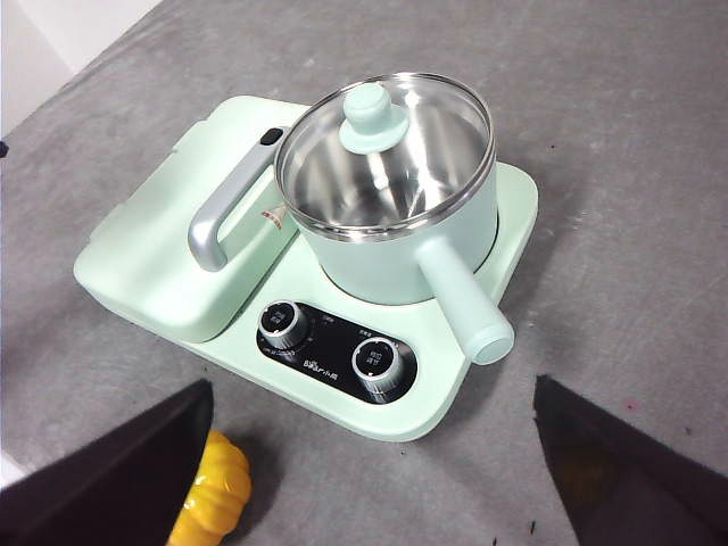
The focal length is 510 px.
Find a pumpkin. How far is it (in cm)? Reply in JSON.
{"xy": [218, 495], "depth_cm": 34.8}
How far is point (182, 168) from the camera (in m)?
0.499
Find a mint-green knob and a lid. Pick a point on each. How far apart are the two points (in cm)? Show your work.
Mint-green knob: pixel (375, 125), depth ~ 33.3 cm
Lid: pixel (390, 152), depth ~ 34.8 cm
Gap across the image ~ 1.7 cm
Depth gap = 34.8 - 33.3 = 1.5 cm
Straight-line distance = sqrt(gap across the image**2 + depth gap**2) = sqrt(1.7**2 + 1.5**2) = 2.3 cm
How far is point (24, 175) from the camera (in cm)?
72.2
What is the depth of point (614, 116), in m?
0.523
